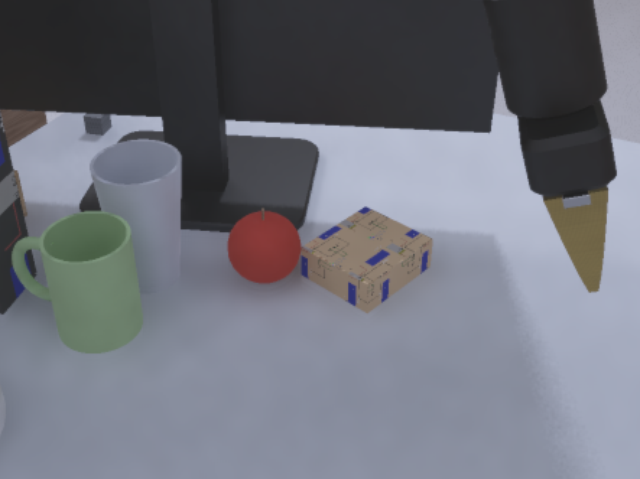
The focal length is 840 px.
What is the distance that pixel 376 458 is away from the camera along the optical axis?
1.864 ft

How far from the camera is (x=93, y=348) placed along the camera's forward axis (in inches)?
25.11

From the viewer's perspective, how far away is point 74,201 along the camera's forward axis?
32.01 inches

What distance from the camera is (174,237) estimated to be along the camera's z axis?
68.0cm

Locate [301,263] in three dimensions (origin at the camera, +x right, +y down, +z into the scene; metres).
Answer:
(-0.016, 0.020, 0.714)

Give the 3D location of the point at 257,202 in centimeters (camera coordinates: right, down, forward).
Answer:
(-5.9, -3.5, 79.5)

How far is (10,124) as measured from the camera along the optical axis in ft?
4.190

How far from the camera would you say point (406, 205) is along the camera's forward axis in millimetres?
811

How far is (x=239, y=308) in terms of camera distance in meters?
0.687

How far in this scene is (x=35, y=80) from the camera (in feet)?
2.587

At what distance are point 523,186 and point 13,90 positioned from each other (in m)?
0.510

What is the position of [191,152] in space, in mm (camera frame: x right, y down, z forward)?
(-122, -83, 787)

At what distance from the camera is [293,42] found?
0.739 meters
